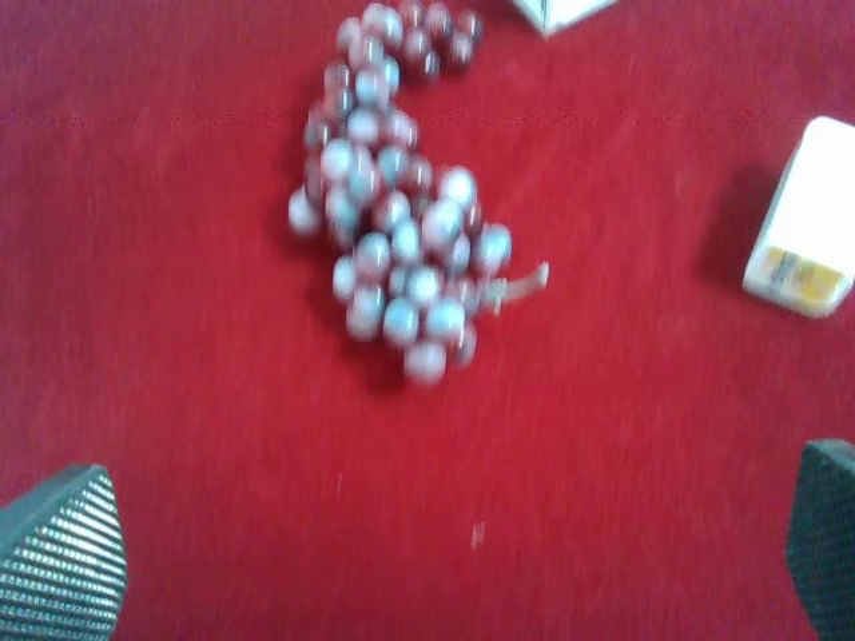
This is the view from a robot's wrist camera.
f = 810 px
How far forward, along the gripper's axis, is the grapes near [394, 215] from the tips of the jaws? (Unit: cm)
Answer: 26.7 cm
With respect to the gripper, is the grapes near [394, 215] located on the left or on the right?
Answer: left
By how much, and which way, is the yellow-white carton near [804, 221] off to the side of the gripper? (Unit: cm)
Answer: right 17.5 cm
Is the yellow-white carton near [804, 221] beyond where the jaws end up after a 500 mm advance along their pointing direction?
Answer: no
